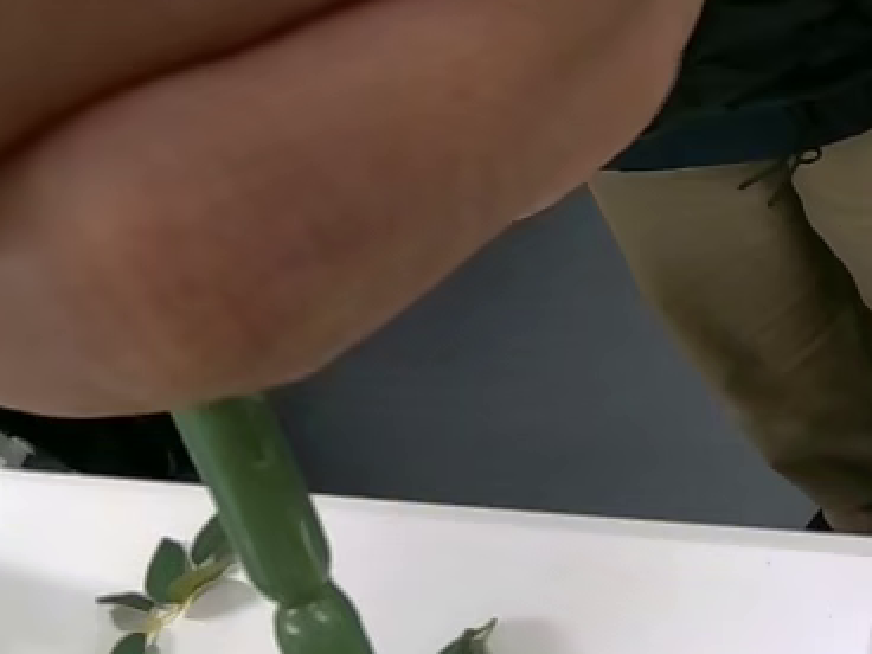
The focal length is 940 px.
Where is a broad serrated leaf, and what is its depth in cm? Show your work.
Position in the image: (167, 565)
Endpoints: (154, 597), (179, 544)
Size in the image = √((179 − 154)² + (597 − 544)²) = 59 px
Real size ≈ 3.7 cm
Distance = focal length × real size / size in the image = 940 × 3.7 / 59 = 58.9 cm
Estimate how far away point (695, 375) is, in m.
1.435
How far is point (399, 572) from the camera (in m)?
0.522
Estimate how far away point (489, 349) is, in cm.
169.3
